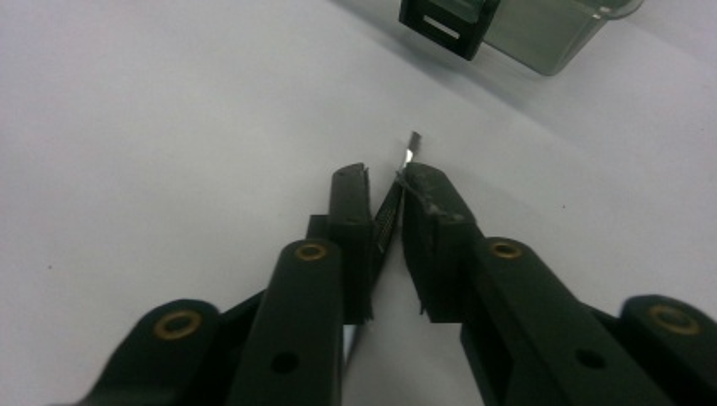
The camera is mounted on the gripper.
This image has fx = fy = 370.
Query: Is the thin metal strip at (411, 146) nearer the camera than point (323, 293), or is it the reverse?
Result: Point (323, 293).
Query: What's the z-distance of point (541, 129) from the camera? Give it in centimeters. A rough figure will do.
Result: Approx. 11cm.
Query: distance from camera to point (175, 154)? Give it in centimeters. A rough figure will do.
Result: Approx. 12cm.
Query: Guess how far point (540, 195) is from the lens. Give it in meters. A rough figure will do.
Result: Approx. 0.11m.
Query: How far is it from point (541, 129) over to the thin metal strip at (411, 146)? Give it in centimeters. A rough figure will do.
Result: Approx. 4cm.
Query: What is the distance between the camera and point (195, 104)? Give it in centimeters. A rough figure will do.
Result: Approx. 12cm.
